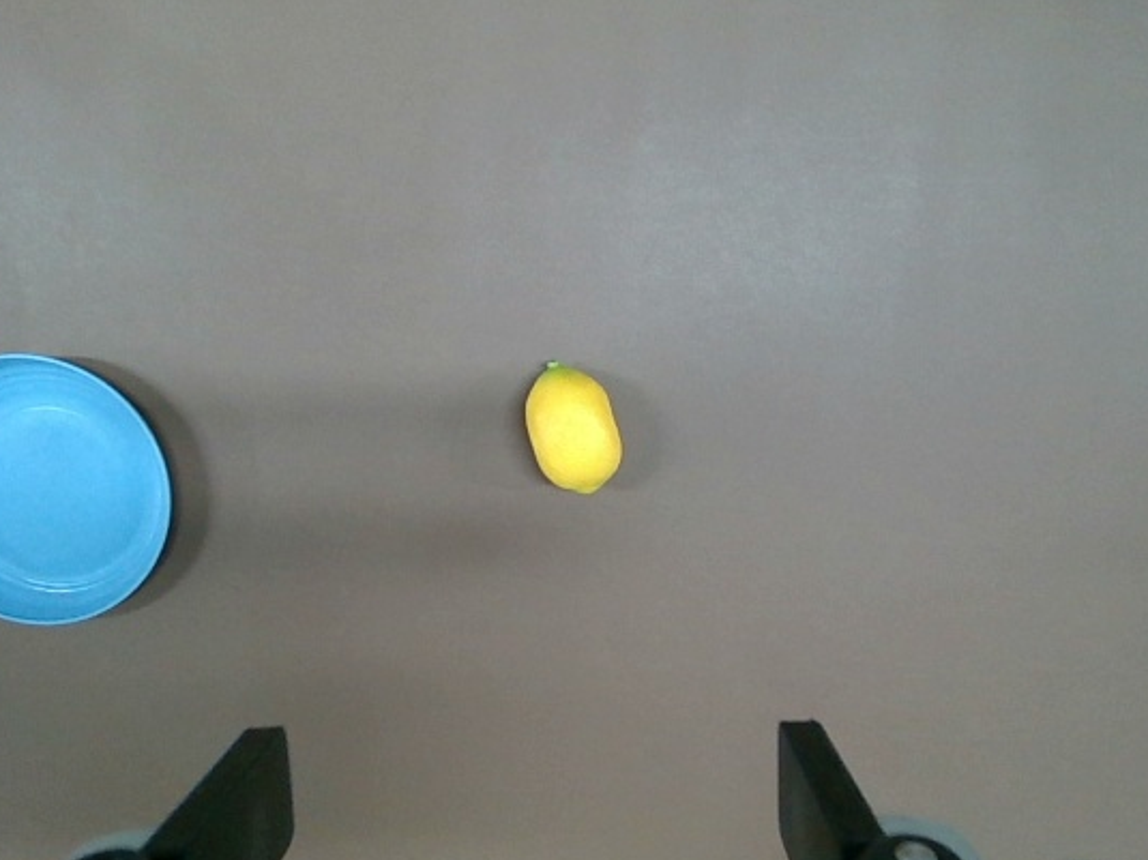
Input: Determine whether the lemon is wider than 0.03 m.
Output: yes
Input: Guess the length of the lemon. A rough figure will do.
Output: ~0.09 m
Input: I want to know how far the blue plate seen at column 35, row 483 is from the lemon seen at column 574, row 434. A rough figure will do.
Output: ~0.40 m
Input: Tell me the distance from the viewpoint to the lemon. A rough figure will do.
Output: ~0.55 m
